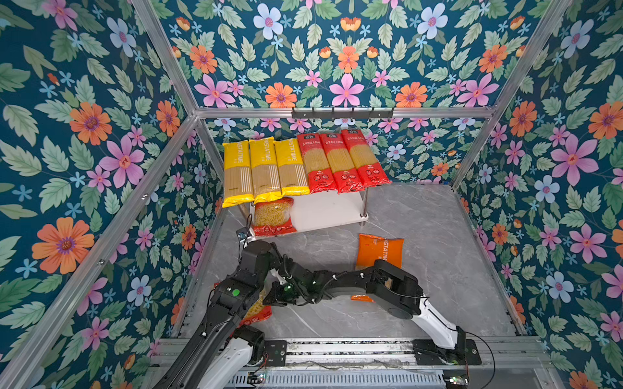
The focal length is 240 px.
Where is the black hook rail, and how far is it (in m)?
(312, 115), 0.936 m
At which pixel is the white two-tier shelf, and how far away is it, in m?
(311, 212), 1.024 m
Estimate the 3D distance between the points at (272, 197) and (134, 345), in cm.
58.9
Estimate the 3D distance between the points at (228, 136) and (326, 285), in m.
0.797
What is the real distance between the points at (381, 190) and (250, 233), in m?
0.738
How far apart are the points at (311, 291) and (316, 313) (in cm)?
18.1
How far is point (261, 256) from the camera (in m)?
0.570
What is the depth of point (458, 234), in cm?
104.7
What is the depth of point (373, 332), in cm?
80.3
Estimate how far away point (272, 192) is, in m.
0.709
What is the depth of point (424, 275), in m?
0.922
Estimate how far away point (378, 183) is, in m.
0.730
